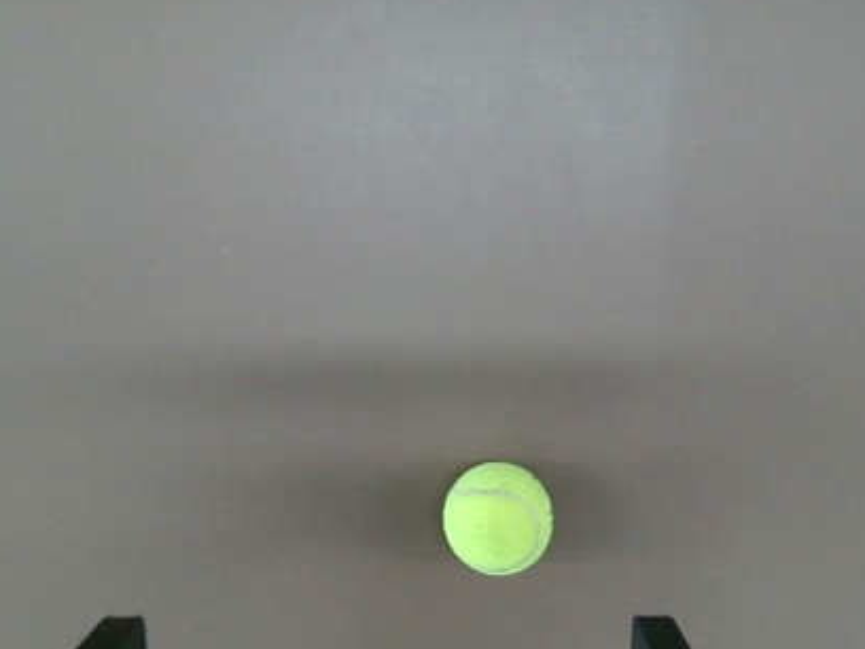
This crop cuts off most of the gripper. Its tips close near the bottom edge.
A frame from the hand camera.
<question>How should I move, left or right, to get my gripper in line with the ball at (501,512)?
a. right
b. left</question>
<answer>a.</answer>
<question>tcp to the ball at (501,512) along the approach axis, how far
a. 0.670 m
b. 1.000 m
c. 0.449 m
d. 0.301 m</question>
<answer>d.</answer>
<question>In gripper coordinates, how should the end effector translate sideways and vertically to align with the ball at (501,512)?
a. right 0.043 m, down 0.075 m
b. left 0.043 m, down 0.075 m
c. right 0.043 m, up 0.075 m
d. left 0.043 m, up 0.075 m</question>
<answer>a.</answer>
